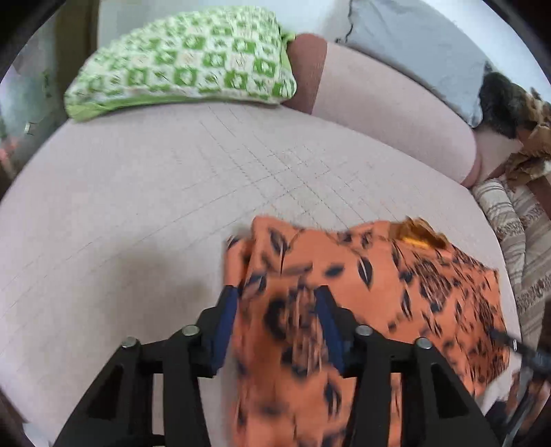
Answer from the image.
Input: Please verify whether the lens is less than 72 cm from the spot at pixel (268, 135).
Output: Yes
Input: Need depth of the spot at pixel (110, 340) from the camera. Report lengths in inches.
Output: 4.7 in
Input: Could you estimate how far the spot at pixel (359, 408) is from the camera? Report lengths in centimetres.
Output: 3.8 cm
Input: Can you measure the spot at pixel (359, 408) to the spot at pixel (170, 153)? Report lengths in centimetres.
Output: 31.7 cm
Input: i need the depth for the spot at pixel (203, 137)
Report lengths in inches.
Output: 11.4 in
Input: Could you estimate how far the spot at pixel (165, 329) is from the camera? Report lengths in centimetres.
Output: 14.0 cm
